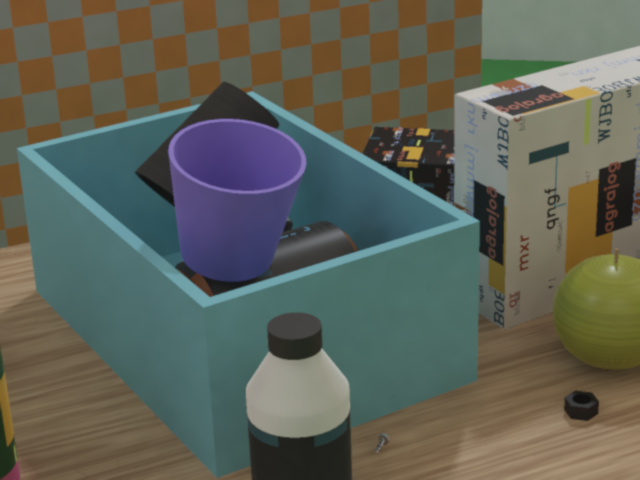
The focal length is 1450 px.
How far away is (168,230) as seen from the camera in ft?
3.806

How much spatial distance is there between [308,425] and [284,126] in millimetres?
376

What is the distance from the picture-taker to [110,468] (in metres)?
0.908

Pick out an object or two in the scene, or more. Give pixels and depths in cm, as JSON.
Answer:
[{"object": "nut", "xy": [581, 405], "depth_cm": 93.5}, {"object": "cup", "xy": [226, 217], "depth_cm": 91.0}]

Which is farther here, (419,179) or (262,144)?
(419,179)

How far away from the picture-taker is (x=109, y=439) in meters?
0.938

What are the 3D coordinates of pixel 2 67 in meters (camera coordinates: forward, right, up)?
(1.372, -0.300, 0.163)

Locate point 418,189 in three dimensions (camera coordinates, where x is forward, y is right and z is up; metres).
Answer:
(0.981, 0.067, 0.034)

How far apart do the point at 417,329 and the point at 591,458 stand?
0.448 ft

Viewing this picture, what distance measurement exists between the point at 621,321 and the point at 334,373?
24.1 cm

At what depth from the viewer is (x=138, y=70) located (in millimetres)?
1430

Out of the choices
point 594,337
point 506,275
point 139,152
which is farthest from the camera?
point 139,152

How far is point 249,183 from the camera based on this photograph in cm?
98.2

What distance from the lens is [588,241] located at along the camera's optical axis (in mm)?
1059

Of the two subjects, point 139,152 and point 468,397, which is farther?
point 139,152

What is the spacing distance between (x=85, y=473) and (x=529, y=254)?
34.9 centimetres

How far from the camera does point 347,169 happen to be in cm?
104.6

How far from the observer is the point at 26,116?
1401 millimetres
